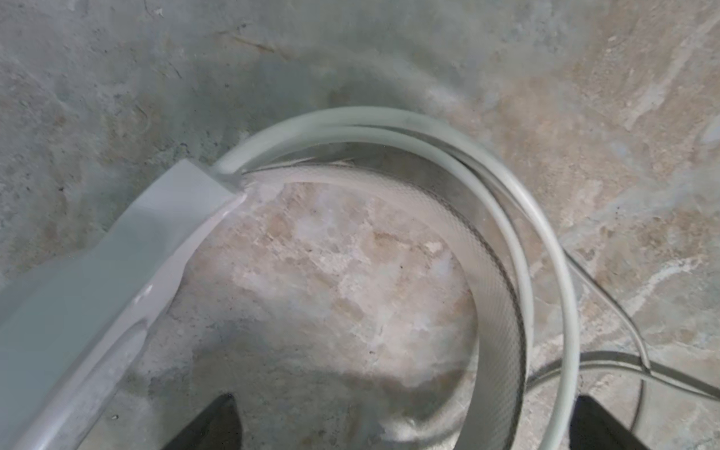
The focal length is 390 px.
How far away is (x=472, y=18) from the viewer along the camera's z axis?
0.579 ft

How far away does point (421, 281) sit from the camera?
19.4 centimetres

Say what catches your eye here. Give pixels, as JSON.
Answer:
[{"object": "headband", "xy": [499, 304]}]

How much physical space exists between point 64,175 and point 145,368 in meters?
0.089

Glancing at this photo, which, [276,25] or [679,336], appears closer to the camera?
[276,25]

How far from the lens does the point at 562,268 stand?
15.6 cm

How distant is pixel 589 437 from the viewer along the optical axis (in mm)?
86

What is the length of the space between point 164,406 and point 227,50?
0.158 m

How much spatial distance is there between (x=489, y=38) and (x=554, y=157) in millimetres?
66

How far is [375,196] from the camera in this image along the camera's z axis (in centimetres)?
18.7

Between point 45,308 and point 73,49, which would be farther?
point 73,49

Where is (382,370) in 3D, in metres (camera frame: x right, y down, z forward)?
(0.013, 0.067, 0.200)

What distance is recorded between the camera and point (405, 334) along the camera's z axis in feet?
0.648

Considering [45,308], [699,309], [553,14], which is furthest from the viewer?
[699,309]

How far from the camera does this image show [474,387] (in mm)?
184

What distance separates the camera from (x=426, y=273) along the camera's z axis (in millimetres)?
193

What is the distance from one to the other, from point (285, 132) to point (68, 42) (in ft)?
0.375

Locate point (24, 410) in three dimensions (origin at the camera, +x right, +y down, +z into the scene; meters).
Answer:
(-0.080, 0.041, 0.107)
